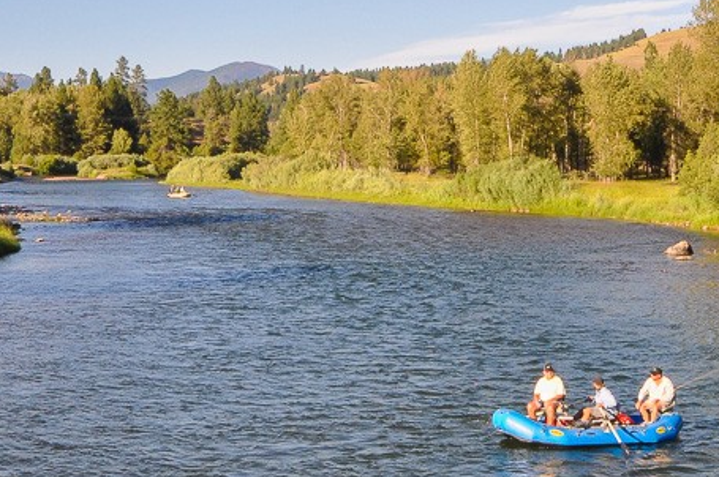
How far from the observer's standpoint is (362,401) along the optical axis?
32100mm

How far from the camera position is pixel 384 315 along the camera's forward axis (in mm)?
47733

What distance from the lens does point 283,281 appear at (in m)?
58.9

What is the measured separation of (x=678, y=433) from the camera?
29.2m

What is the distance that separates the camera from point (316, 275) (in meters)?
61.8

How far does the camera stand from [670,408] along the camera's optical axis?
96.2 feet

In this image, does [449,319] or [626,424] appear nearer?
[626,424]

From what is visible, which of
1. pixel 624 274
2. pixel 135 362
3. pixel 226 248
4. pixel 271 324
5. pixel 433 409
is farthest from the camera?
pixel 226 248

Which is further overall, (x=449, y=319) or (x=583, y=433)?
(x=449, y=319)

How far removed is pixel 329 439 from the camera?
28.3 m

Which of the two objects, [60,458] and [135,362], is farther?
[135,362]

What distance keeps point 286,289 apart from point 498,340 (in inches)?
688

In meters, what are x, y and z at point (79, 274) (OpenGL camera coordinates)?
(-17.76, -2.24, -61.71)

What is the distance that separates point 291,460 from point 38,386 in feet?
37.7

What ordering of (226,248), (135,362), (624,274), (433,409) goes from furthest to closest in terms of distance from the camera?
(226,248)
(624,274)
(135,362)
(433,409)

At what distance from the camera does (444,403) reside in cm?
3196

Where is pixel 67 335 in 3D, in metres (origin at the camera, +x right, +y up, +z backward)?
(-12.57, -4.15, -41.95)

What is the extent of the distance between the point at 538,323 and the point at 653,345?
564 cm

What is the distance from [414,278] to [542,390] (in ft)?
105

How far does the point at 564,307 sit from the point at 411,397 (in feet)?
60.9

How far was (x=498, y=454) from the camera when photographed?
2729cm

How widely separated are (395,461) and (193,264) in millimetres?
42959

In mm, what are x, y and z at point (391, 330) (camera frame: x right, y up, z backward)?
(1286, -3946, -43688)
